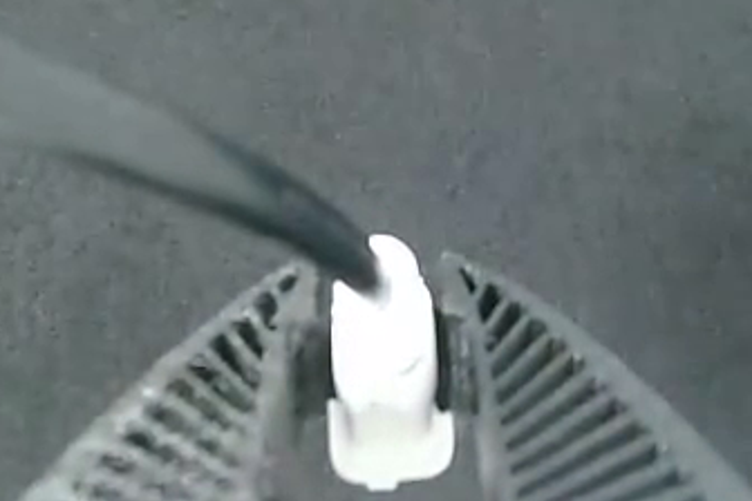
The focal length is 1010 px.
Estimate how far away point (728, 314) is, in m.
0.24
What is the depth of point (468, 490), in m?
0.23
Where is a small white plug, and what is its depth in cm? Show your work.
Pixel: (388, 379)
Endpoints: (332, 363), (437, 363)
Size in pixels = 437 - 332 = 105 px
Physical size: about 1.2 cm
Distance from the camera = focal length * physical size / size in pixels = 1010 * 1.2 / 105 = 11.5 cm
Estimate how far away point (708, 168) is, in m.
0.26
